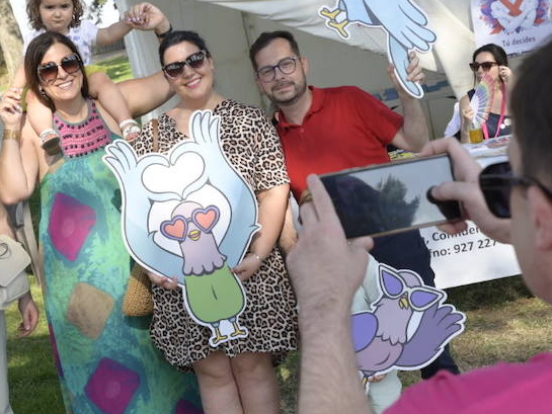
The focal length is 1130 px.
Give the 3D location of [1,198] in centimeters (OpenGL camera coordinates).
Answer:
(-116, 3, -475)

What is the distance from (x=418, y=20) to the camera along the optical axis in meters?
5.96

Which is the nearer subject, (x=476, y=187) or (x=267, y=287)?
(x=476, y=187)

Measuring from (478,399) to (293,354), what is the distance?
540 cm

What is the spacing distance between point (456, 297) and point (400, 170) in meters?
5.50

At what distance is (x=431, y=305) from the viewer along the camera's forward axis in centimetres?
466

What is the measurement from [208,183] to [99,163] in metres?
0.53

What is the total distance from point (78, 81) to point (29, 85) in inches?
8.9

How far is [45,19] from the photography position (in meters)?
5.38

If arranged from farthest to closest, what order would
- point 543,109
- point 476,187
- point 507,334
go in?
1. point 507,334
2. point 476,187
3. point 543,109

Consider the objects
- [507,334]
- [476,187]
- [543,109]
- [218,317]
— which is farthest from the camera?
[507,334]

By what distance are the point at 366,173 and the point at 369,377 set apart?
2888 mm

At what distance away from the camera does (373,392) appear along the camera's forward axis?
4.71m

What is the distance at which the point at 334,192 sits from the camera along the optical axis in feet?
5.71

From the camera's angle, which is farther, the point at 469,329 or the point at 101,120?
the point at 469,329

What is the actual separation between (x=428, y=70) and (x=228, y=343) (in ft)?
10.2

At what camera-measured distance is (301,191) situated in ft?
16.2

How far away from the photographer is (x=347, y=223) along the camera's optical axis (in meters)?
1.72

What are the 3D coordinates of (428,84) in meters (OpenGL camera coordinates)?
(1.17, 0.94, -8.75)

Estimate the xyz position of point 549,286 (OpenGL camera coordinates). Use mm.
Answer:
(308, -91, -1285)

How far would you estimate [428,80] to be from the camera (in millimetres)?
8061

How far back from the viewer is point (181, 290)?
4.51 meters
